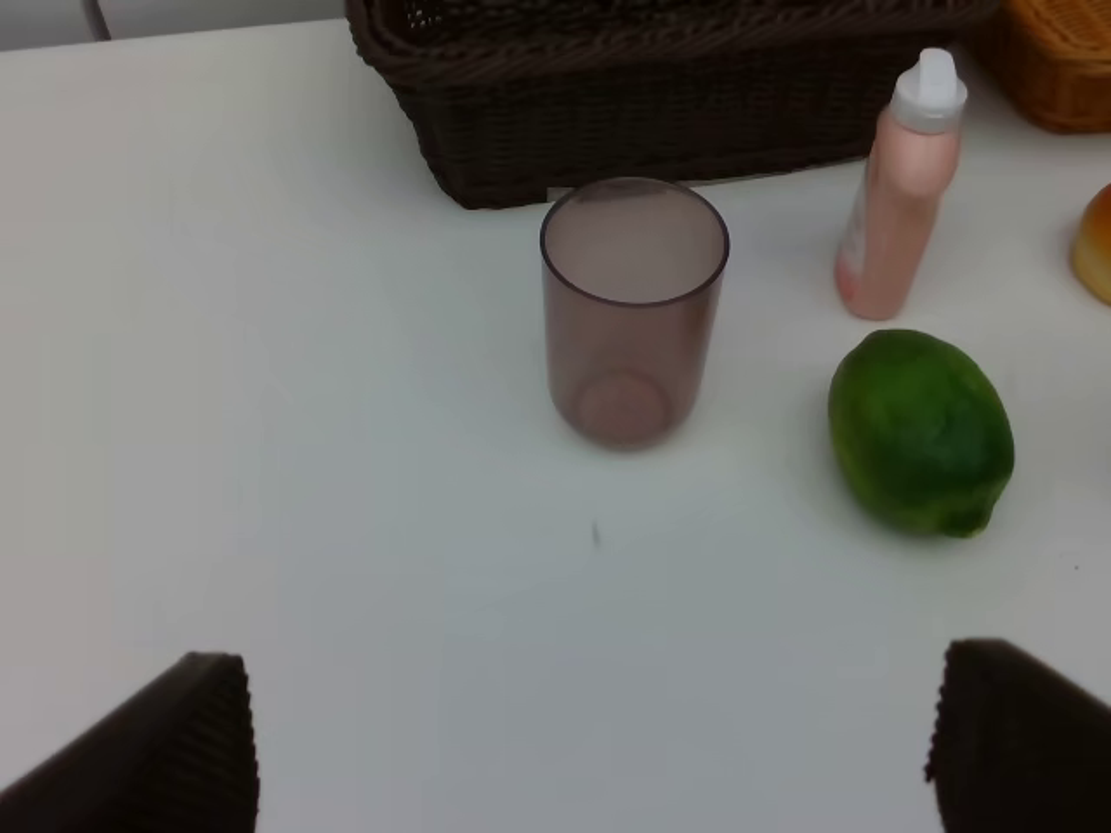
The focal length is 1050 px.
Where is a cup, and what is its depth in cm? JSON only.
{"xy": [634, 313], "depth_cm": 39.1}
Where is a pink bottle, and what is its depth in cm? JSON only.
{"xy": [901, 193], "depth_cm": 45.0}
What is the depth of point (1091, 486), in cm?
45.2
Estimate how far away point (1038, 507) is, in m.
0.445
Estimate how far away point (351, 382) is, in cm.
49.2
